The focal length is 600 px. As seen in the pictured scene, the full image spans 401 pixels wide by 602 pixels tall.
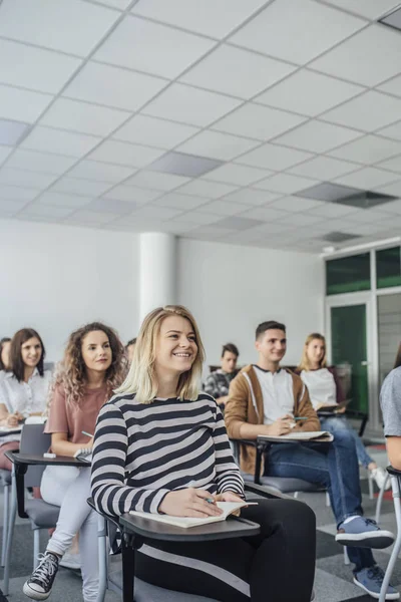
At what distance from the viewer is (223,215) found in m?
7.13

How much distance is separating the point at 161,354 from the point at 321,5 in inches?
81.9

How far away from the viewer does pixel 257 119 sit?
4.33 meters

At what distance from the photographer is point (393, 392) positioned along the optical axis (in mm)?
2193

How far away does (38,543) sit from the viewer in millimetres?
2732

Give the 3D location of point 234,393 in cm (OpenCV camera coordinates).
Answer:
(18, 49, 316)

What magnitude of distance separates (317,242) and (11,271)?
14.0 ft

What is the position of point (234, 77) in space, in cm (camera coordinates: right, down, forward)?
(21, -136, 366)

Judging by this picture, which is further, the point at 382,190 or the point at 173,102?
the point at 382,190

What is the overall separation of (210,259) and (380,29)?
575 centimetres

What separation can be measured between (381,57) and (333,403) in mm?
2311

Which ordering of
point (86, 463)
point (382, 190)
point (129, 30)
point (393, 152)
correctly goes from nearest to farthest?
point (86, 463) < point (129, 30) < point (393, 152) < point (382, 190)

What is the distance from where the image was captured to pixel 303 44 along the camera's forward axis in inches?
129

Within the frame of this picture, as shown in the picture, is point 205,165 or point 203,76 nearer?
point 203,76

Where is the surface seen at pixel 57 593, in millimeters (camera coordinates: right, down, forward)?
(-609, 1246, 2553)

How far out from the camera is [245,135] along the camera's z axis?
15.2ft

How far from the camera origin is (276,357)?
10.8 feet

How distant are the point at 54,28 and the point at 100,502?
100 inches

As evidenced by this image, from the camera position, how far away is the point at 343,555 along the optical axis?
10.1 feet

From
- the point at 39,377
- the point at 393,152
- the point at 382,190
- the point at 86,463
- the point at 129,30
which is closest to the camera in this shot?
the point at 86,463

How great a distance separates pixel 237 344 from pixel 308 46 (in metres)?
5.91

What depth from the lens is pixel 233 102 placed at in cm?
402

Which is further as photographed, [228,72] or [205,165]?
[205,165]
